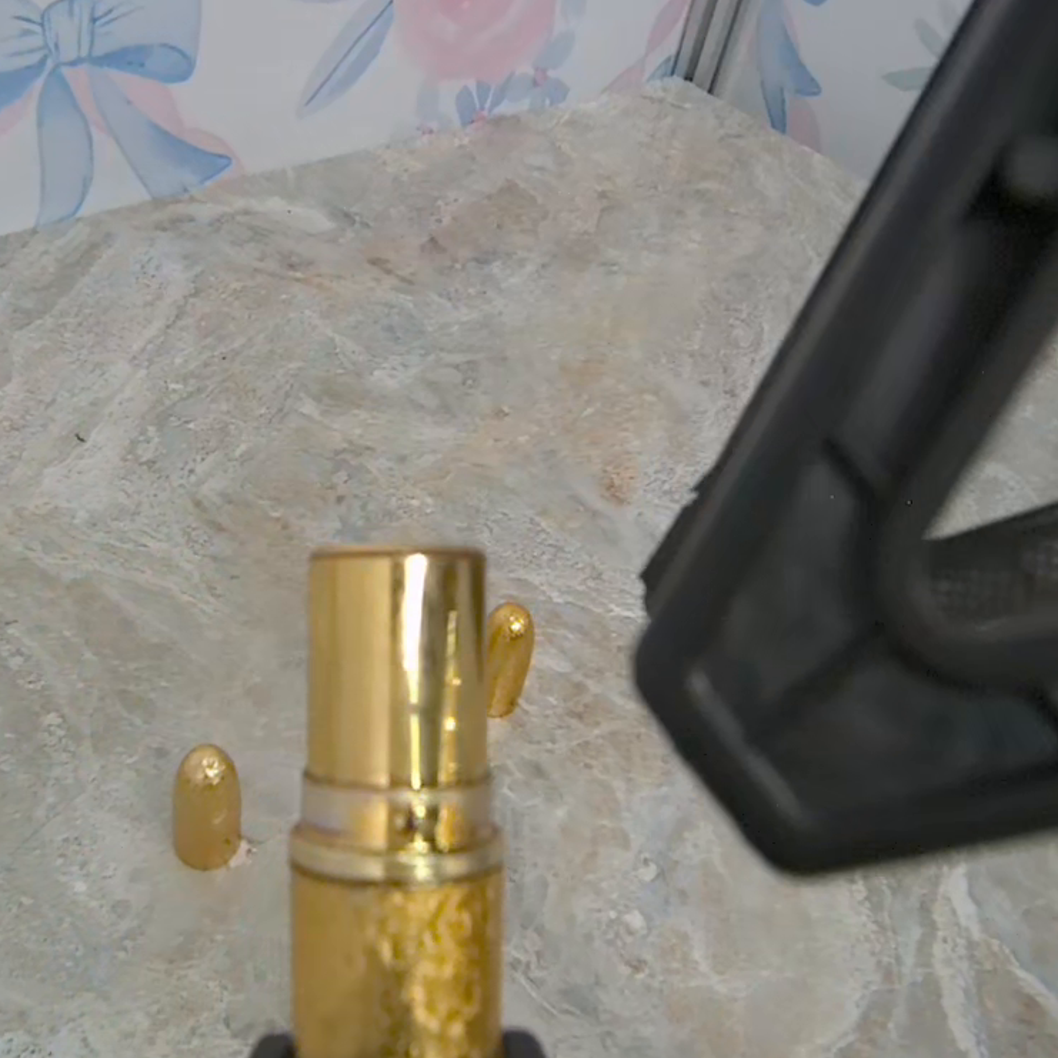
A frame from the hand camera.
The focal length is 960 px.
**How far away from the viewer does the gold bullet-shaped lipstick located at (394, 835) sit (millimeters)?**
around 78 millimeters

**Determine the physical width of the gold cap located at (394, 603). Use millimeters.**
around 15 millimeters

**How far off is the gold cap located at (394, 603) from whoever took this picture (millimeters)?**
around 79 millimeters

**Distance, the gold cap located at (394, 603) to the gold bullet-shaped lipstick located at (394, 835) (millimeters)?**
around 18 millimeters

